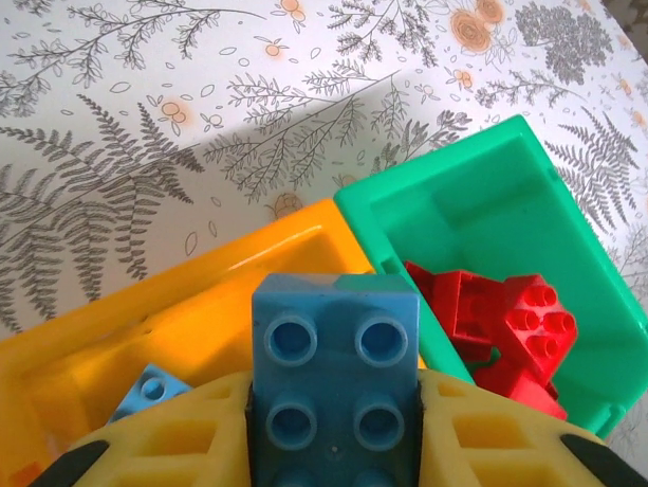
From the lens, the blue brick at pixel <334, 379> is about 8 cm away.
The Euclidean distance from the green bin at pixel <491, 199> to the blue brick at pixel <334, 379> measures 18 cm.
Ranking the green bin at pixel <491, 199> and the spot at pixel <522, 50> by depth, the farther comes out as the spot at pixel <522, 50>.
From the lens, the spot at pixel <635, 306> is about 20 cm away.
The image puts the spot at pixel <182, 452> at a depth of 7 cm.
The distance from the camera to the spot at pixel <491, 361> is 22 cm.
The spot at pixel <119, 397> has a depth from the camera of 18 cm.
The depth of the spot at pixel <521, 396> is 18 cm.
